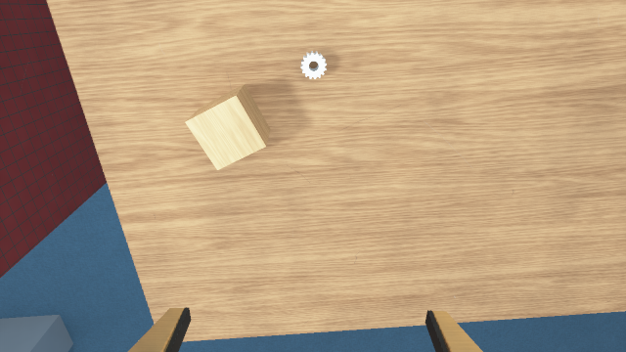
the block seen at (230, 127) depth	27.2 cm
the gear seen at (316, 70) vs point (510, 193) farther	point (510, 193)
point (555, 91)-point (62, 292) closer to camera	point (555, 91)
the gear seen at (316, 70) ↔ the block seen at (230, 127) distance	8.1 cm
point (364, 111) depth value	31.6 cm
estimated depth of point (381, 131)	32.4 cm
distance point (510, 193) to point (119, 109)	36.8 cm
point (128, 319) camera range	135.7 cm
